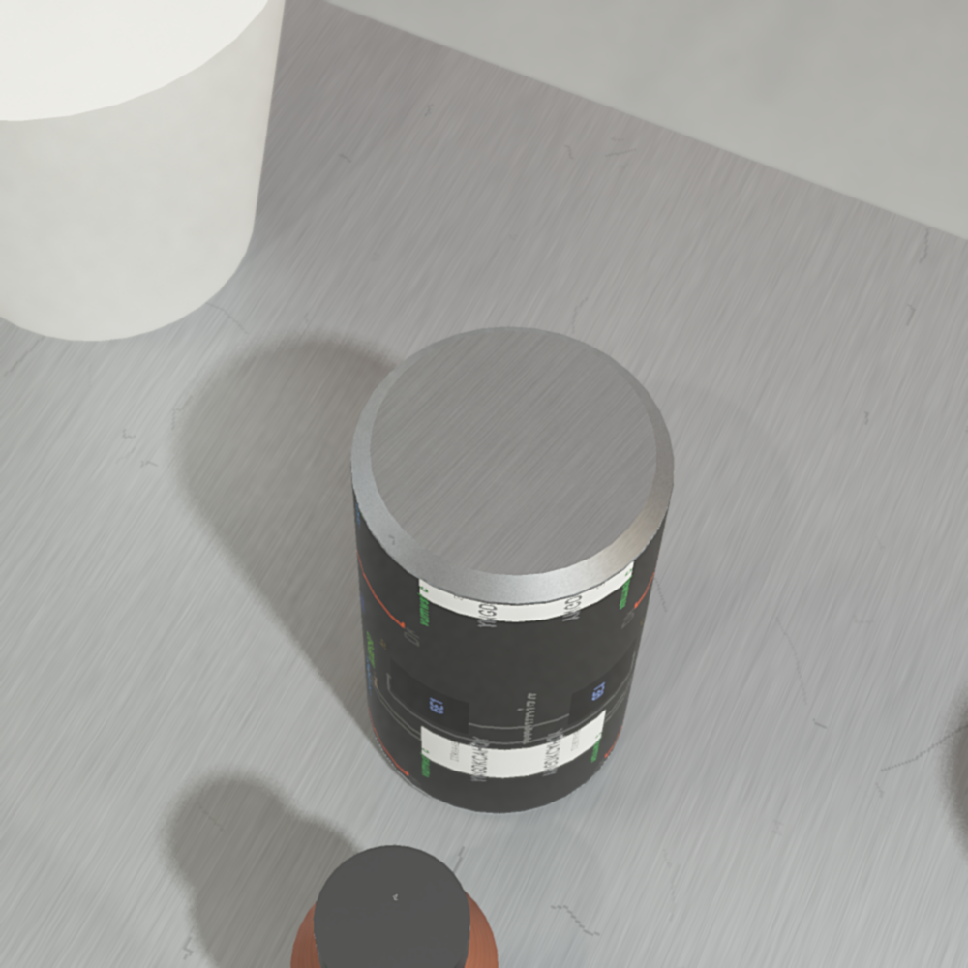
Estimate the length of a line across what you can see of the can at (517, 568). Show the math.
Actual size ~ 6.4 cm
Endpoints: (359, 580), (658, 559)
Apparent size = sqrt((658 - 359)**2 + (580 - 559)**2) = 300 px
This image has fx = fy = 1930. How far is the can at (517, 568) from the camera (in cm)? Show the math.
Distance = focal length * actual size / apparent size = 1930 * 6.4 / 300 = 41.2 cm
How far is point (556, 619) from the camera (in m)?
0.385
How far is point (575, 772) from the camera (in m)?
0.466
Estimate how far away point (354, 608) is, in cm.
50.7
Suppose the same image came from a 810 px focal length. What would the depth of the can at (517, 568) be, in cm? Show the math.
Distance = focal length * actual size / apparent size = 810 * 6.4 / 300 = 17.3 cm
